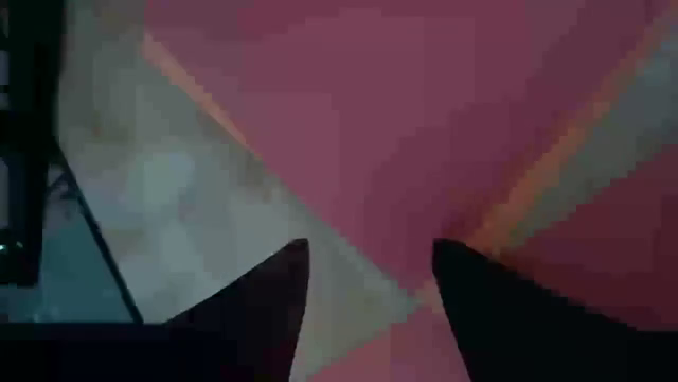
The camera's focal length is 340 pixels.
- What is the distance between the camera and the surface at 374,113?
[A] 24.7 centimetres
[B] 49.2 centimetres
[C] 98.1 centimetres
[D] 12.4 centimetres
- D
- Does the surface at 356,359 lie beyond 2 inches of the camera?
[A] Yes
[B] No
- A
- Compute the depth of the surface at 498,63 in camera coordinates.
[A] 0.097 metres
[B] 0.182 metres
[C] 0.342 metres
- A
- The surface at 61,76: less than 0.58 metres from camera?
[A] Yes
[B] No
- A
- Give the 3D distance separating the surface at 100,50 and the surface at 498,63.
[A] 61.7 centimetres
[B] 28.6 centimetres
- B
